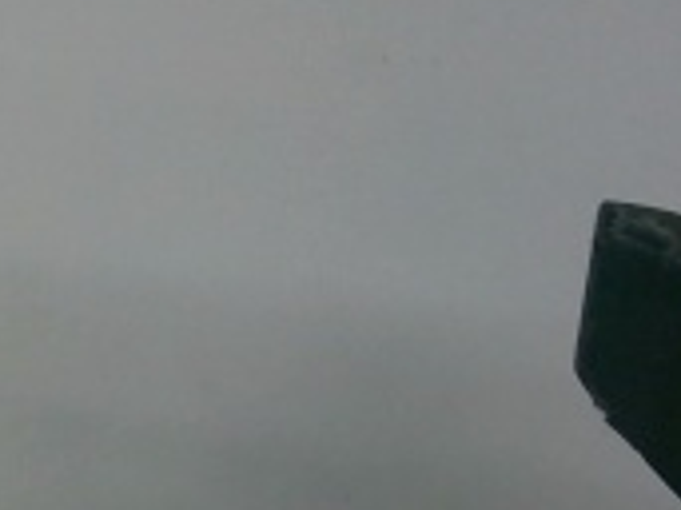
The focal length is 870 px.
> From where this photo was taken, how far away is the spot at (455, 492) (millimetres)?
Roughly 158mm.
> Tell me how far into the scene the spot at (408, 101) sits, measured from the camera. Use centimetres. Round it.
It's roughly 21cm from the lens.
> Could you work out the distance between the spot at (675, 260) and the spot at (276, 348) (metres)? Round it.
Just about 0.09m.
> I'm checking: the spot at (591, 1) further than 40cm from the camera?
No.
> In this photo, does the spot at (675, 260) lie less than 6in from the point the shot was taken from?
Yes.
